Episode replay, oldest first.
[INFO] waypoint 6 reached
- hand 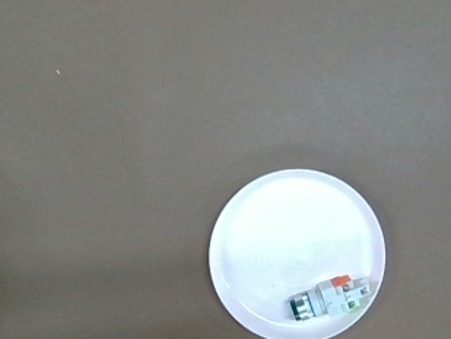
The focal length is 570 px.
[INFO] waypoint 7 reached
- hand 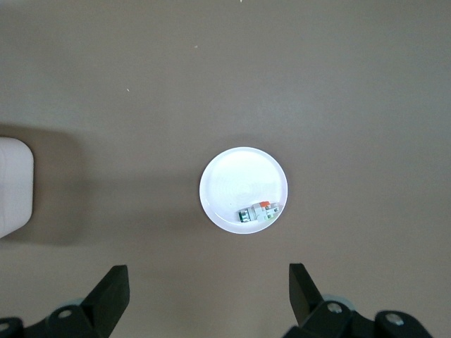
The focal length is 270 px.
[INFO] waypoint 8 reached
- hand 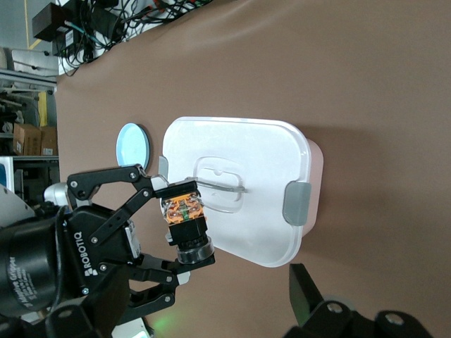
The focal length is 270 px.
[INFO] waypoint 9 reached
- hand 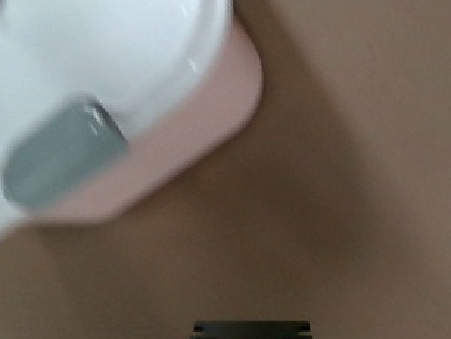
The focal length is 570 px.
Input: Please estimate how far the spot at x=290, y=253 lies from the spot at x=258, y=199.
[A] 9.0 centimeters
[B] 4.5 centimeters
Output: B
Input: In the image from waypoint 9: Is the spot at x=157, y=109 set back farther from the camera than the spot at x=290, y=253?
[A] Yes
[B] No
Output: B
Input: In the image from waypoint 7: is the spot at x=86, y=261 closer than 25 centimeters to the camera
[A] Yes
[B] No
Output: B
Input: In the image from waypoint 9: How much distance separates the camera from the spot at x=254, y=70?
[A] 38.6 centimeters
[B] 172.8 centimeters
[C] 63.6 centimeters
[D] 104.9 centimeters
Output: A
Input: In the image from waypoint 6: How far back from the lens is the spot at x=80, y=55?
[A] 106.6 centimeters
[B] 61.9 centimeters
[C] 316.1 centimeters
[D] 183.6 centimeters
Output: B
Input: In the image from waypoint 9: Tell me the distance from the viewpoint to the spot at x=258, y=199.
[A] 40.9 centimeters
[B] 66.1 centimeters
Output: A
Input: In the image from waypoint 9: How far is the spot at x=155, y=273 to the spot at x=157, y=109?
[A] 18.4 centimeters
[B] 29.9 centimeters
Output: A
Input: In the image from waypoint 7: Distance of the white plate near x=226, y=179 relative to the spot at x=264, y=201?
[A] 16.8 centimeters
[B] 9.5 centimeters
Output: B
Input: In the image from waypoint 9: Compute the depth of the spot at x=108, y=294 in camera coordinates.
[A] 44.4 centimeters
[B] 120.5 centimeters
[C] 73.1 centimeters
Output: A
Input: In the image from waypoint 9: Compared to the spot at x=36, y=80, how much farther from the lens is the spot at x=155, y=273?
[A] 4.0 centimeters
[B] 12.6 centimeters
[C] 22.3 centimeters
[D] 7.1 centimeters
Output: B
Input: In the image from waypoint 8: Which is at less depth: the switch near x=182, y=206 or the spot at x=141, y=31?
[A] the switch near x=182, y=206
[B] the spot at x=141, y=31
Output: A
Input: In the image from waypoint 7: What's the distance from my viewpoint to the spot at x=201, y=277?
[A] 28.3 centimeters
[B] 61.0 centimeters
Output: B
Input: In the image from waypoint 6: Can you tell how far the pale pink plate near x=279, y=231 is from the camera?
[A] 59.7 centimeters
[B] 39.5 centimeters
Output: A
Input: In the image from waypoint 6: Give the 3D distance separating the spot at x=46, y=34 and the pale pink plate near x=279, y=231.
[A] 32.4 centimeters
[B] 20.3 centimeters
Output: A
